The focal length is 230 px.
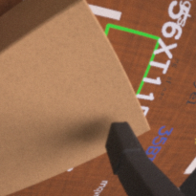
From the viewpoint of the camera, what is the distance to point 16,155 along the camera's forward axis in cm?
12.5

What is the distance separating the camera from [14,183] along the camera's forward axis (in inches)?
5.48

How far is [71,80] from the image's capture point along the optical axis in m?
0.11

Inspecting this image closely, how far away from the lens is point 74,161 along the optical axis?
139 mm

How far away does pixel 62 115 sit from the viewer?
0.12 m

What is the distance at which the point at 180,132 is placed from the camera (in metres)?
0.30

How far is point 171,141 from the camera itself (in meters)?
0.31

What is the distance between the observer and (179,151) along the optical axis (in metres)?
0.33

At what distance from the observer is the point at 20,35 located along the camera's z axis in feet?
0.30
